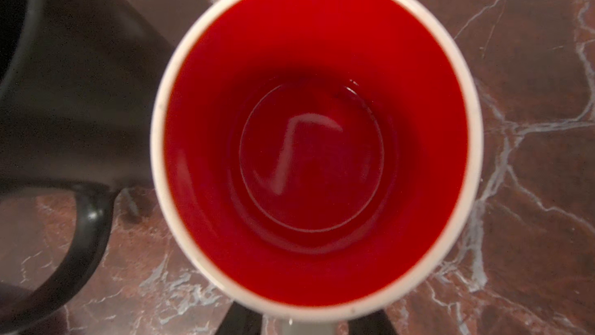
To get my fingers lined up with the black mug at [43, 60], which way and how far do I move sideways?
left: 0.057 m
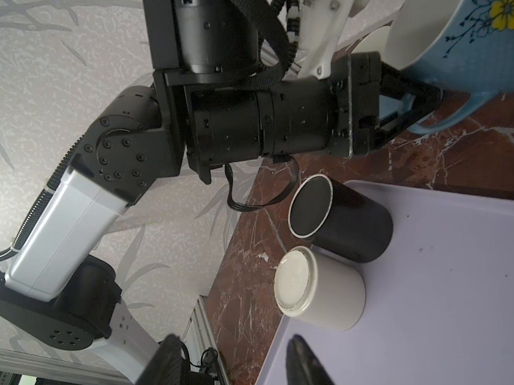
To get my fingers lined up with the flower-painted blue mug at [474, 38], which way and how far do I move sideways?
right: 0.177 m
